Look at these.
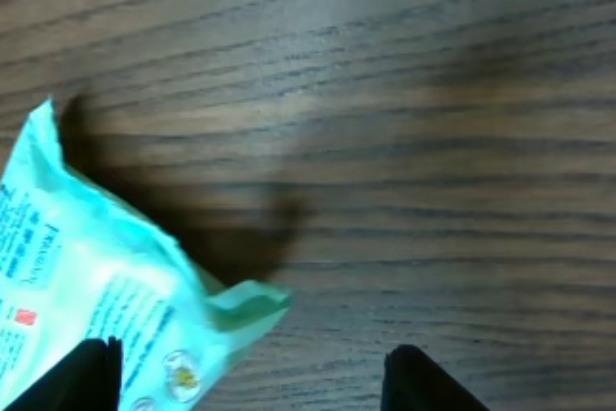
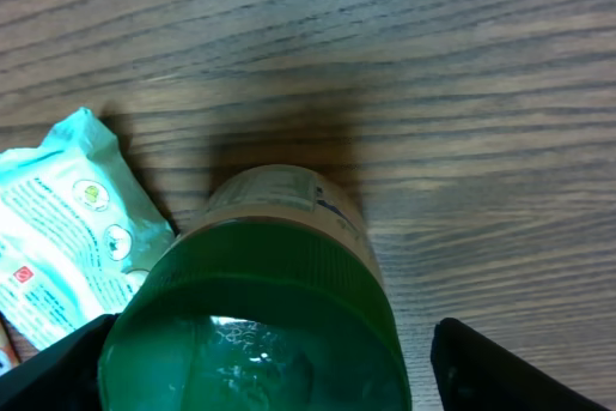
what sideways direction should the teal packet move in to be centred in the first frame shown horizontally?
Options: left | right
right
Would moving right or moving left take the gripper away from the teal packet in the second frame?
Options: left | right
right
